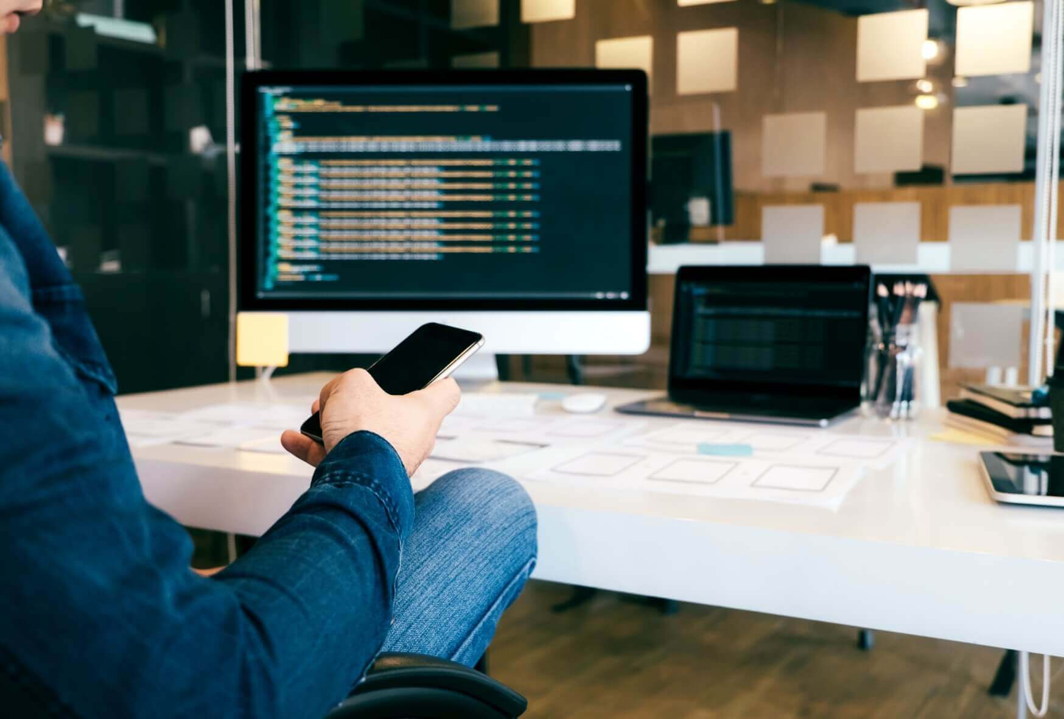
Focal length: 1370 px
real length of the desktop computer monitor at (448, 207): 2 feet.
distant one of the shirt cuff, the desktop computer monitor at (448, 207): The desktop computer monitor.
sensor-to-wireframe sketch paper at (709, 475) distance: 5 feet.
